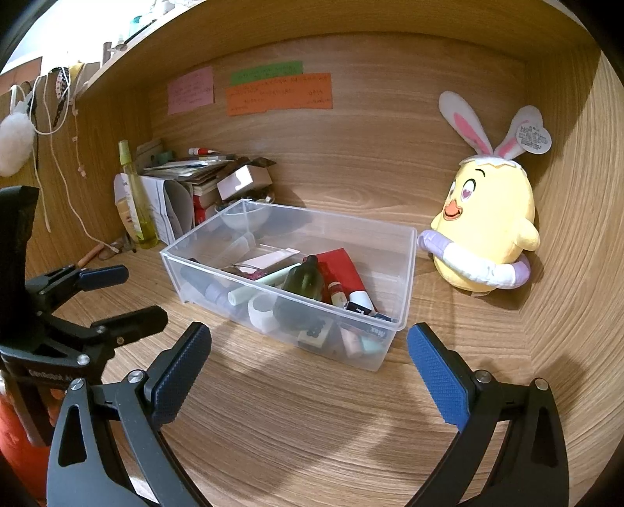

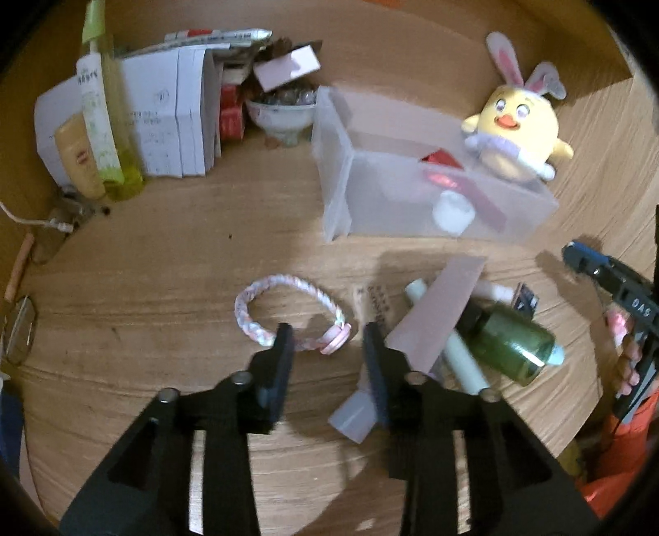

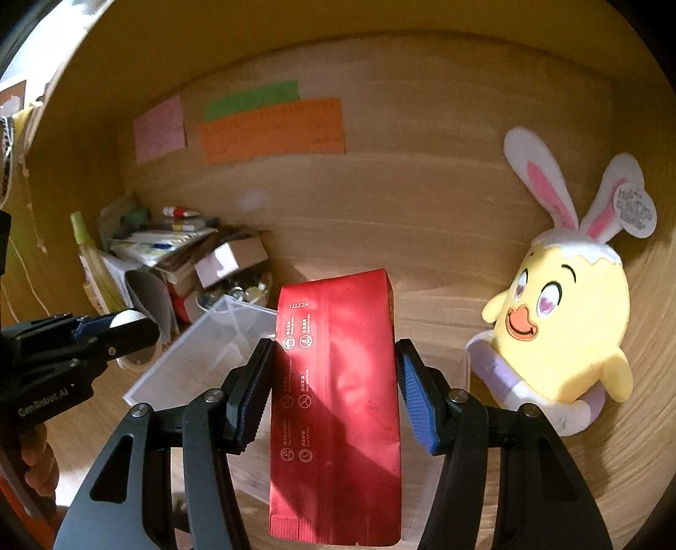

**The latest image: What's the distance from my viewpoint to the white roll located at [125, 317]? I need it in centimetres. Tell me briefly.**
About 13.2 cm from the camera.

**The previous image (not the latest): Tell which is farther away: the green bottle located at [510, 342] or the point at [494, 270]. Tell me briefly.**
I think the point at [494, 270].

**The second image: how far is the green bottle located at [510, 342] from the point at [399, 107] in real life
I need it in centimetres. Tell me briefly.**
I get 26.9 cm.

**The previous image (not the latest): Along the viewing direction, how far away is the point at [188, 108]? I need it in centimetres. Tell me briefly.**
Its depth is about 16.1 cm.

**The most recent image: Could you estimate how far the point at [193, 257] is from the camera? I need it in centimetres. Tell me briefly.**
I'd say 28.4 cm.

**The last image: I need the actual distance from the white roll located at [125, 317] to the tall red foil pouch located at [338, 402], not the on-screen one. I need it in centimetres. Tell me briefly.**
~14.7 cm

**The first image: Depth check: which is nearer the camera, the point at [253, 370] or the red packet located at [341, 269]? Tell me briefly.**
The point at [253, 370] is nearer the lens.

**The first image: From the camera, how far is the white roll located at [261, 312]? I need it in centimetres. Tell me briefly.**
I'd estimate 21.7 cm.

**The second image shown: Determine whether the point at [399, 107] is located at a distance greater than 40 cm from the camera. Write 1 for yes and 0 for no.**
0

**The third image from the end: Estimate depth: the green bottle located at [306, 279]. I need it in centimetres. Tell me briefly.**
25.6 cm or so.

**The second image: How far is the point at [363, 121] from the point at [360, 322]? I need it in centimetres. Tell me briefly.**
Close to 23.3 cm.

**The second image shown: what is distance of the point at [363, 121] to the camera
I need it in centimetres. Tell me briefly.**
The camera is 26.2 cm from the point at [363, 121].

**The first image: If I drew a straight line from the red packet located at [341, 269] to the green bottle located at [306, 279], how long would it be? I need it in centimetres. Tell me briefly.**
5.4 cm

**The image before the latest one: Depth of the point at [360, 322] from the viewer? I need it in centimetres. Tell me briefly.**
Maybe 16.0 cm.

